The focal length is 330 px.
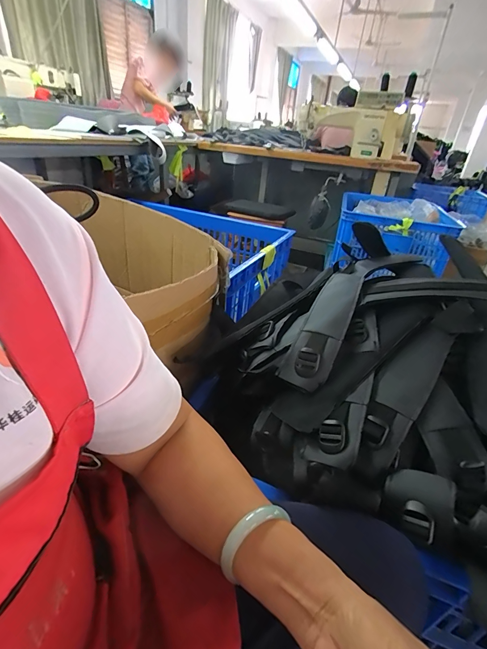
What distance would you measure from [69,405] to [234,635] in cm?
23.8

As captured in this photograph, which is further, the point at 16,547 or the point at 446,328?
the point at 446,328

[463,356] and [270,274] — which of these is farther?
[270,274]

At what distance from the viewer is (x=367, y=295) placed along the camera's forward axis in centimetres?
55.2

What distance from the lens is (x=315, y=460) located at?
39.8 centimetres

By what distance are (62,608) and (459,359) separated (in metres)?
0.537

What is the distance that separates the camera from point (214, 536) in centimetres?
28.5

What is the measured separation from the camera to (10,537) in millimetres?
174

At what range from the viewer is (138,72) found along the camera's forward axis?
2.279m

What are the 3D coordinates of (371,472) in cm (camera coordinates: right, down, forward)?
(15.5, 17.9, 40.1)

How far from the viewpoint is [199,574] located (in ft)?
0.957

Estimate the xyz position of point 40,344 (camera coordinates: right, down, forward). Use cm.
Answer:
(-11.6, 1.2, 19.0)

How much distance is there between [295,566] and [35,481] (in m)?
0.201

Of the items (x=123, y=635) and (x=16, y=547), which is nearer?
(x=16, y=547)

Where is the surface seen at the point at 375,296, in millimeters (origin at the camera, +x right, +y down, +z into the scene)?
(219, -47, 549)

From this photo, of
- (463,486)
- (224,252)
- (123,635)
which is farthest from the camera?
(224,252)

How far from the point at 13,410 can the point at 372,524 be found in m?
0.354

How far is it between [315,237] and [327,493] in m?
1.869

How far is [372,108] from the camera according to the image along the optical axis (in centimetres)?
154.6

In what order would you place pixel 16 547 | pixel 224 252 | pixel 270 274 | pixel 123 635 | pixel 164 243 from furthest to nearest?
1. pixel 270 274
2. pixel 164 243
3. pixel 224 252
4. pixel 123 635
5. pixel 16 547

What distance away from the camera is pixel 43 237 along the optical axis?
0.647ft

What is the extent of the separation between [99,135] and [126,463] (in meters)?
1.441

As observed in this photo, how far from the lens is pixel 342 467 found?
38.2 centimetres
